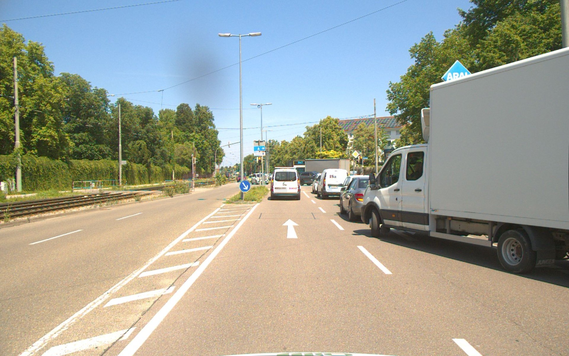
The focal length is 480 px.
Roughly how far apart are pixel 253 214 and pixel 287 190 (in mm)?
9601

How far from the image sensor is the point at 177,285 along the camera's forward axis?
673 centimetres

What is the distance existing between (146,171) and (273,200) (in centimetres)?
5633

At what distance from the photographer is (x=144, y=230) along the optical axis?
43.0 ft

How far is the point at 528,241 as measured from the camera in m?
7.64

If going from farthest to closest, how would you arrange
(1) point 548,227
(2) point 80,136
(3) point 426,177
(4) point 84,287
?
1. (2) point 80,136
2. (3) point 426,177
3. (1) point 548,227
4. (4) point 84,287

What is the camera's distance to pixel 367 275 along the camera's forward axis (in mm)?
7211

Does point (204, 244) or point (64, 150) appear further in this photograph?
point (64, 150)

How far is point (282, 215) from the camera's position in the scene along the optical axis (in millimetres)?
17628

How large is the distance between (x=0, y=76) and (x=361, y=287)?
4938cm

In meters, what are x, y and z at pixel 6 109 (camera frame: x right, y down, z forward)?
(-26.17, -5.77, 44.33)

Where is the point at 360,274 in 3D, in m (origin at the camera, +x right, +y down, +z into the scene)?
(1.09, 1.45, 7.35)

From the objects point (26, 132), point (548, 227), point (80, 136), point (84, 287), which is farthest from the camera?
point (80, 136)

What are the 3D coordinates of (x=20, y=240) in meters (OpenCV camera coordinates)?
(-6.47, 1.50, 11.52)

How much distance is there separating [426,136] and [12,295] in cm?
832

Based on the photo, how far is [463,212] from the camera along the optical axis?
29.5ft

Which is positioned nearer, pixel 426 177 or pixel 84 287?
pixel 84 287

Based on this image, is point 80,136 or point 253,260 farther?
point 80,136

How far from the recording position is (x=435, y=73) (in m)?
55.6

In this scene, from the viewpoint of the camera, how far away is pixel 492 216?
8.32m

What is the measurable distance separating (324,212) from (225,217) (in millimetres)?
4507

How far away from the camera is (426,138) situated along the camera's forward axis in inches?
420

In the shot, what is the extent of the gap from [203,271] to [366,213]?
6004 millimetres
